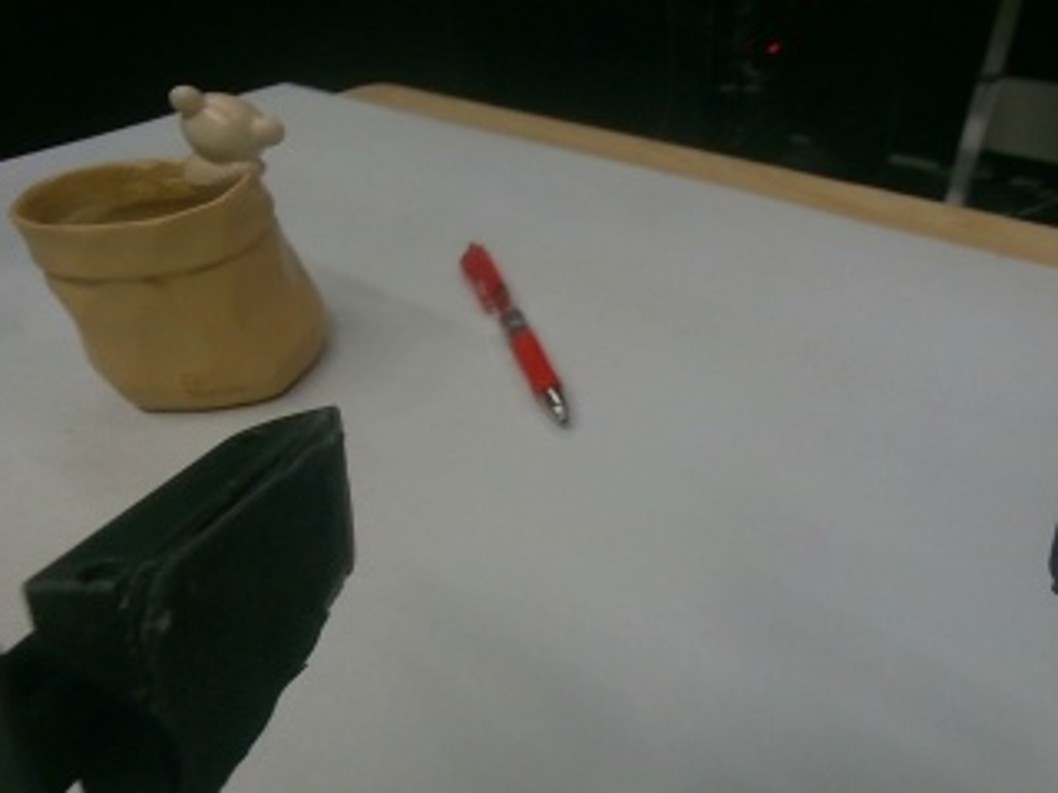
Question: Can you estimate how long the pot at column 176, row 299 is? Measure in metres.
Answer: 0.104 m

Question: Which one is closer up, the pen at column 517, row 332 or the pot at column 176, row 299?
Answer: the pot

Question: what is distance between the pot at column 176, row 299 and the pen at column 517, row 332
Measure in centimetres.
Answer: 12.1 cm

